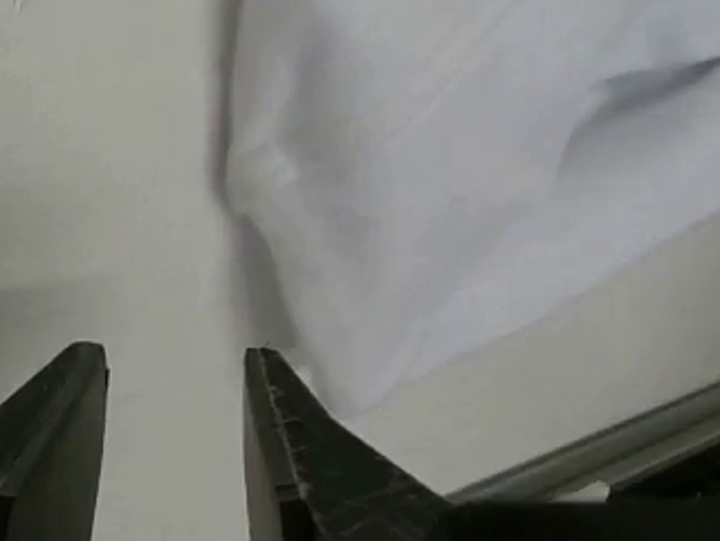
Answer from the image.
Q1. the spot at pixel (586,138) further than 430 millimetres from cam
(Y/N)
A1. N

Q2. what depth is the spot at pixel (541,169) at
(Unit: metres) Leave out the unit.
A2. 0.251

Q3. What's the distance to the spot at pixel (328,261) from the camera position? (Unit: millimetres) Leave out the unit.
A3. 221

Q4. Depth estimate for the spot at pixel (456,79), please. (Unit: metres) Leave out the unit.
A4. 0.220

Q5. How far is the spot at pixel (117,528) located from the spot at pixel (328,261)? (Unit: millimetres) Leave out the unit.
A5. 106

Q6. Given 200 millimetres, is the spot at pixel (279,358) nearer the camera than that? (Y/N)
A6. Y

